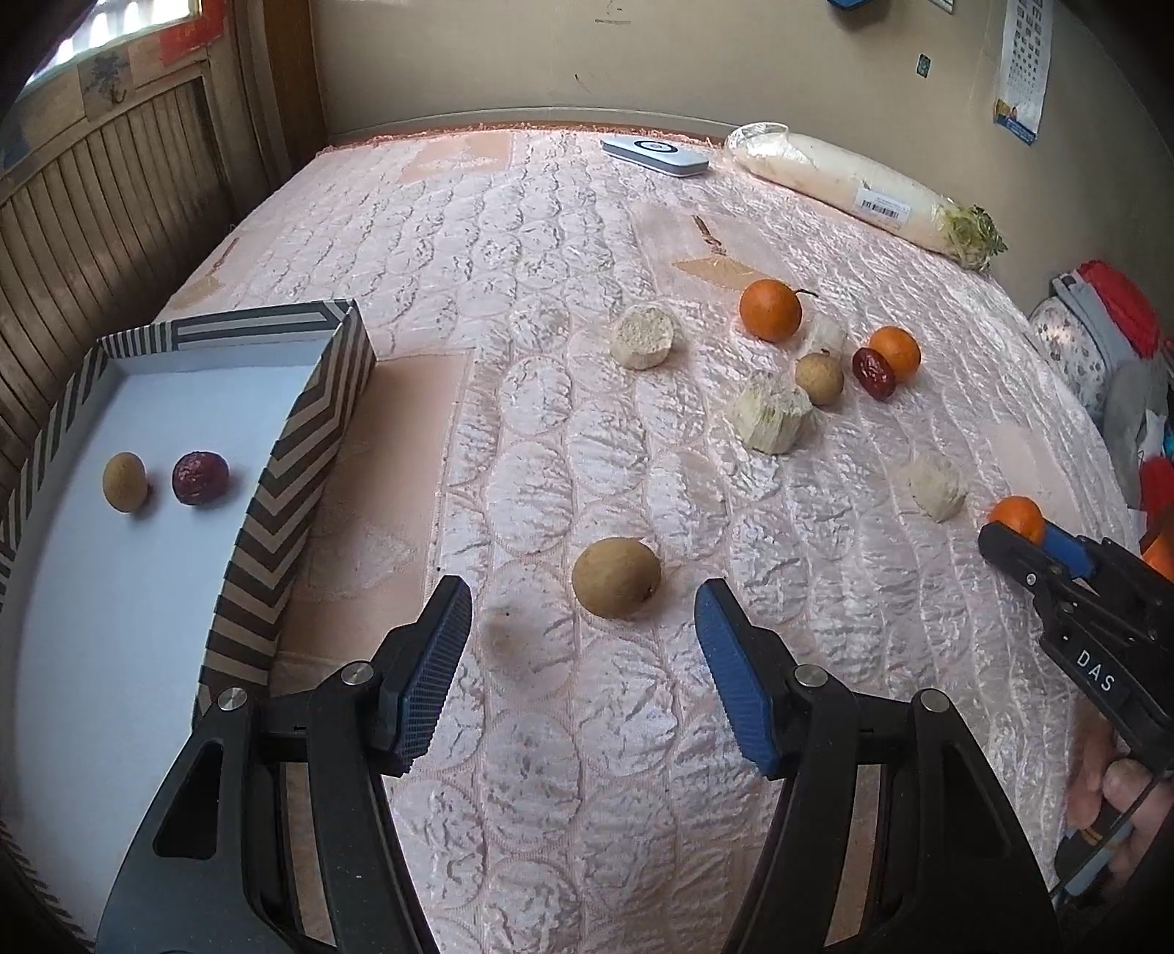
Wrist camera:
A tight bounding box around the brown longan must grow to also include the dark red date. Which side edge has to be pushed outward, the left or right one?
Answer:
left
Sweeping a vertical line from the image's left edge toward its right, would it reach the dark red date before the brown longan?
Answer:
yes
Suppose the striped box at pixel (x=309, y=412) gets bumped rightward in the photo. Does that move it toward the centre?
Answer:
yes
